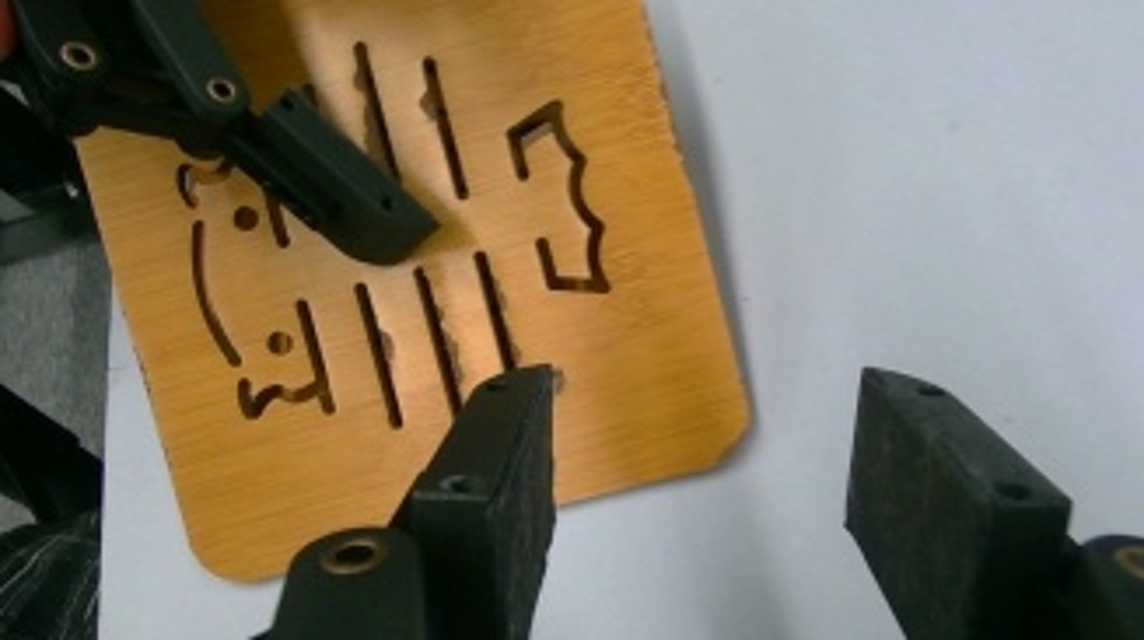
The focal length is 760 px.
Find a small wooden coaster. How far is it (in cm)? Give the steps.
Position in the image: (474, 57)
Edge pixels: (127, 315), (679, 169)
Apparent span = √((679 - 127)² + (315 - 169)²) = 571 px
Physical span ≈ 14.1 cm
Depth = focal length · physical span / apparent span = 760 · 14.1 / 571 = 18.8 cm
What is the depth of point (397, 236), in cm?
17.2
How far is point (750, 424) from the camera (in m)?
0.187
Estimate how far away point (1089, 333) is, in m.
0.184
